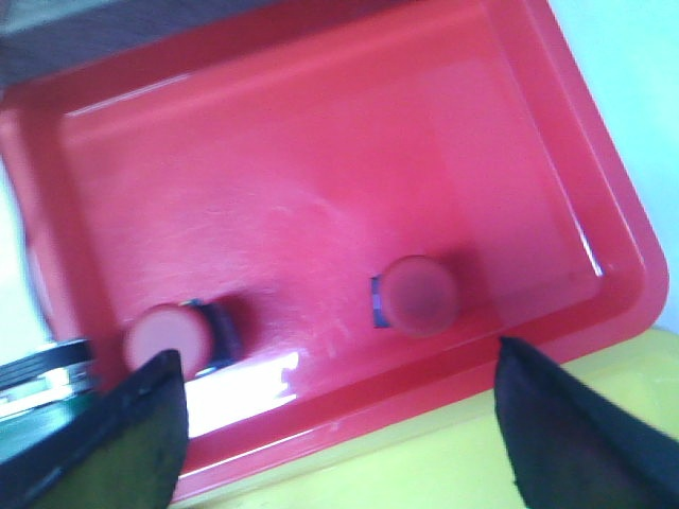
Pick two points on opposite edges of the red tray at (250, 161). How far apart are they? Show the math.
Real size ≈ 32.4 cm
Opposite edges: (47, 310), (597, 115)
Size in the image = √((597 - 47)² + (310 - 115)²) = 584 px
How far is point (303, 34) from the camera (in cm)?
33.3
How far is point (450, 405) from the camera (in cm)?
27.8
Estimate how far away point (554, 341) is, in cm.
28.2
